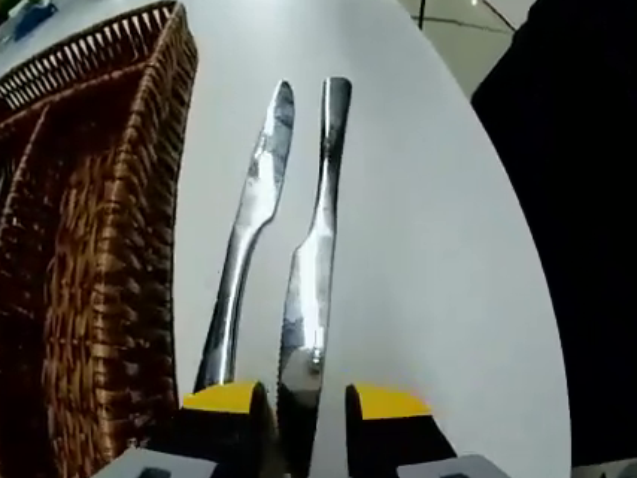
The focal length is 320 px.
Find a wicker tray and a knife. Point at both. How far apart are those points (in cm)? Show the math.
Wicker tray: pixel (63, 227), depth ~ 14.8 cm
Knife: pixel (306, 321), depth ~ 13.4 cm
Offset across the image ~ 15.3 cm
Depth offset = 14.8 - 13.4 = 1.4 cm
Distance = sqrt(offset across the image**2 + depth offset**2) = sqrt(15.3**2 + 1.4**2) = 15.4 cm
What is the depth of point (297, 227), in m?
0.15
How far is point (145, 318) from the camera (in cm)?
11.0
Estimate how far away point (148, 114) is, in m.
0.13
